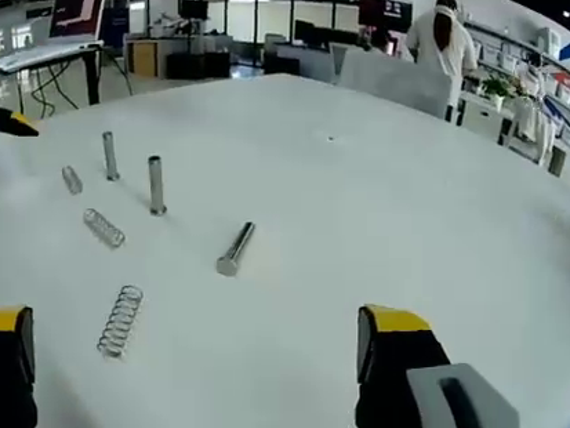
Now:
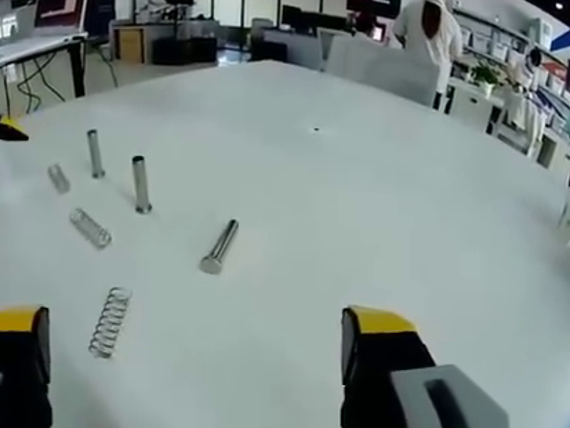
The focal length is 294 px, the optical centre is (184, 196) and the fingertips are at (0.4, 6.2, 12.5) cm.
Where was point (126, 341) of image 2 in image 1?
[137, 341]
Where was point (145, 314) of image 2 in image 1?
[157, 314]
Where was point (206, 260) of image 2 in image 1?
[222, 261]
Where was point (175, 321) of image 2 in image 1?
[189, 321]
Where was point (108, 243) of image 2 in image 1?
[121, 243]
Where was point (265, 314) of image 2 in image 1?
[281, 315]
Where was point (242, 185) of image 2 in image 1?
[256, 191]
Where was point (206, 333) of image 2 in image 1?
[221, 334]
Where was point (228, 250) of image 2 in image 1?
[244, 252]
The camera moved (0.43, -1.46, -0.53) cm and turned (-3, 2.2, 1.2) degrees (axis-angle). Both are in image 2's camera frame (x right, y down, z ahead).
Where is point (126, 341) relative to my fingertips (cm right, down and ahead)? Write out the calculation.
Match in image 1: (137, 341)
Lens distortion: too large to triangulate
Depth ≈ 18.6 cm
Right of the camera ≈ -4.1 cm
Down from the camera ≈ 10.3 cm
Offset = (right, down, depth) − fingertips = (-4.1, 10.3, 18.6) − (0.4, 6.2, 12.5) = (-4.5, 4.1, 6.1) cm
Between the fingers? no
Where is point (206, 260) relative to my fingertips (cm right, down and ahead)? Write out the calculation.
Match in image 1: (222, 261)
Lens distortion: small
Without the rotation = (222, 261) rotated by (3, -2.2, -1.2) degrees = (211, 244)
Shift in y = 244 − 260 = -16 px
Pixels from centre = 244 − 196 = 48 px
Depth = (focal length × move down − pixels from centre × move ahead) / shift = (294 × (-1.46) − 48 × (-0.53)) / (-16) = (-429.24 − (-25.44)) / (-16) = -403.8 / (-16) = 25.2 cm
Right of the camera = (x − centre x) × depth / focal length = (206 − 184) × 25.2 / 294 = 1.9 cm
Down from the camera = (y − centre y) × depth / focal length = (260 − 196) × 25.2 / 294 = 5.5 cm
Offset = (right, down, depth) − fingertips = (1.9, 5.5, 25.2) − (0.4, 6.2, 12.5) = (1.5, -0.7, 12.7) cm
Between the fingers? no
